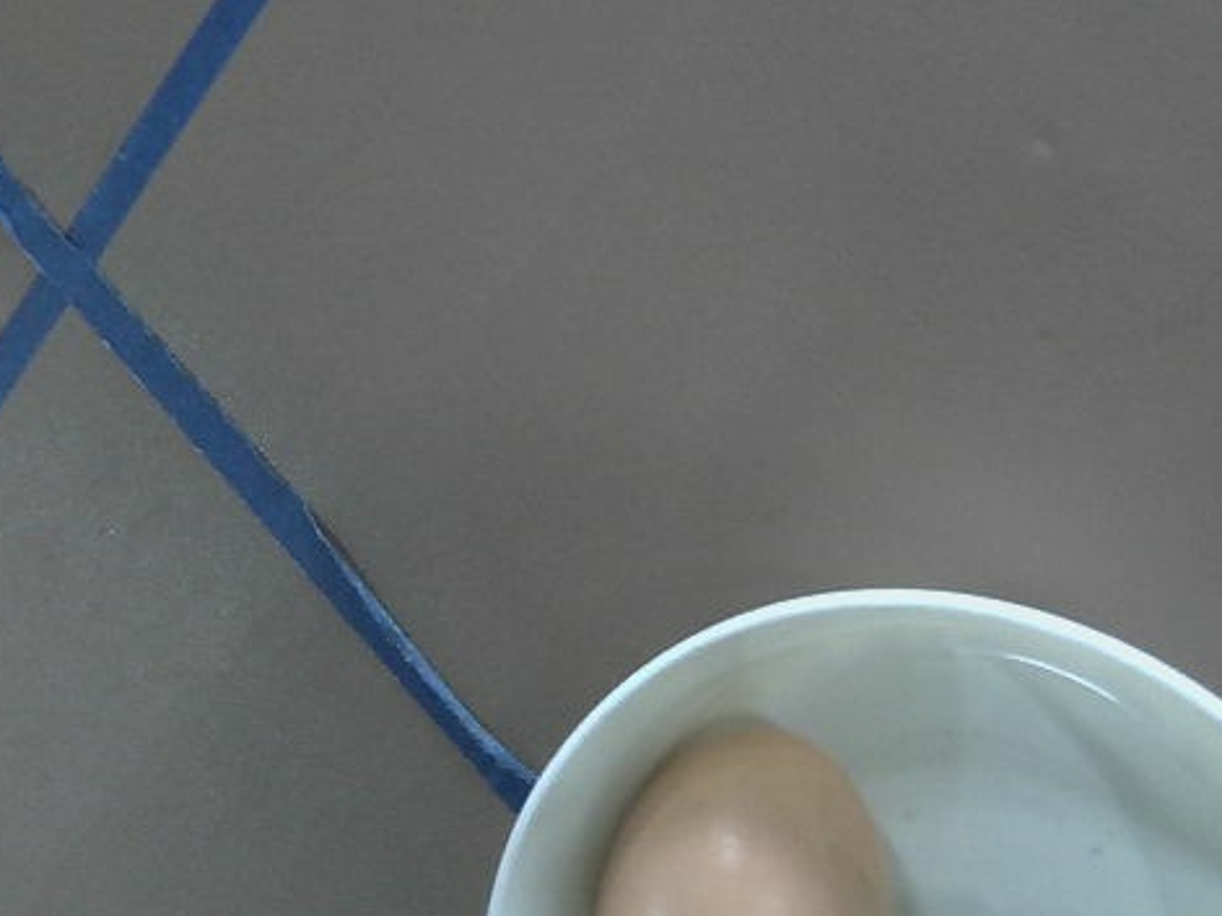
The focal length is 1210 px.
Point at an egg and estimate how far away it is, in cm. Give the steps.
Position in the image: (745, 886)
Endpoints: (605, 867), (888, 867)
Size in the image = 888 - 605 = 283 px
Physical size ~ 4.1 cm
Depth = focal length * physical size / size in the image = 1210 * 4.1 / 283 = 17.5 cm
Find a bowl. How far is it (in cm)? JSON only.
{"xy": [1098, 831], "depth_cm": 18.5}
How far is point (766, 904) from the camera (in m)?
0.16
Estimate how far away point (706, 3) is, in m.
0.20
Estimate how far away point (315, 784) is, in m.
0.23
